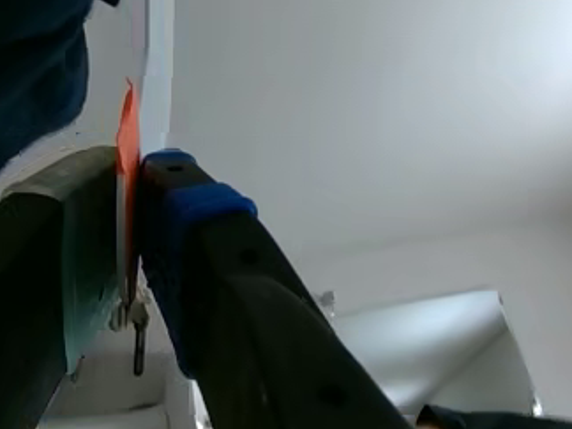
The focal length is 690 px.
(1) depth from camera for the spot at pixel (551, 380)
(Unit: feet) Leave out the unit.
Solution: 8.2
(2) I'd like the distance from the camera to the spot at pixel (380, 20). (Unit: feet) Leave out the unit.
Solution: 4.9
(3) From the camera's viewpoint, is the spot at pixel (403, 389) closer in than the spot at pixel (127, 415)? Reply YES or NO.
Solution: NO
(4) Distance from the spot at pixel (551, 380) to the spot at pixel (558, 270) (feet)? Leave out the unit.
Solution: 1.3
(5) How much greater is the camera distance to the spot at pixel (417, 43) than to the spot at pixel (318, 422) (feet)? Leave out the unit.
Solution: 5.0
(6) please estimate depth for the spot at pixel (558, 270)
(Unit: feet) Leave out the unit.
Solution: 8.5
